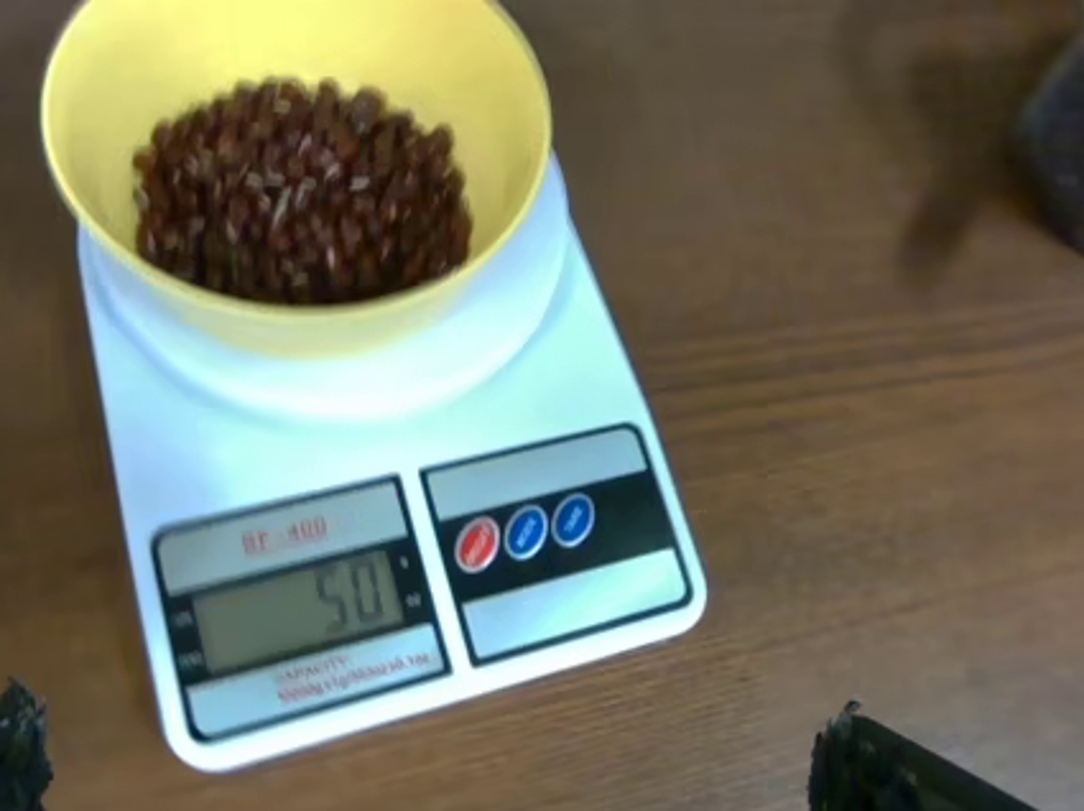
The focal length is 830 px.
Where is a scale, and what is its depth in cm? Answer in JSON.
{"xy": [409, 534], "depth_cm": 22.8}
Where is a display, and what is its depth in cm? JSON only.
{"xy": [325, 603], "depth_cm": 22.0}
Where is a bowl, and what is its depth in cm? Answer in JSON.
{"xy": [149, 54], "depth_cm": 21.8}
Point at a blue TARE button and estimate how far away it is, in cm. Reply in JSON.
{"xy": [575, 513], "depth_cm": 23.7}
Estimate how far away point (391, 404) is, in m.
0.23
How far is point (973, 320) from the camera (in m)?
0.31
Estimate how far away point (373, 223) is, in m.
0.23
